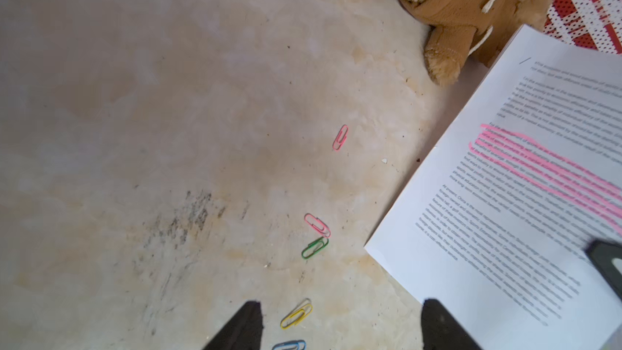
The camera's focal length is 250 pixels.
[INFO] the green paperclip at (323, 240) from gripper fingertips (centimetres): 13.1
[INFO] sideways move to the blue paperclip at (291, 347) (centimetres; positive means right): -4.0
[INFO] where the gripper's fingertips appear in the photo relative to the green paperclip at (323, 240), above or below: below
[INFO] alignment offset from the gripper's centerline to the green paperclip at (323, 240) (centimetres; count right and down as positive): [-1.6, 6.5]
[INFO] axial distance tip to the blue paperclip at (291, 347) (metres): 0.058
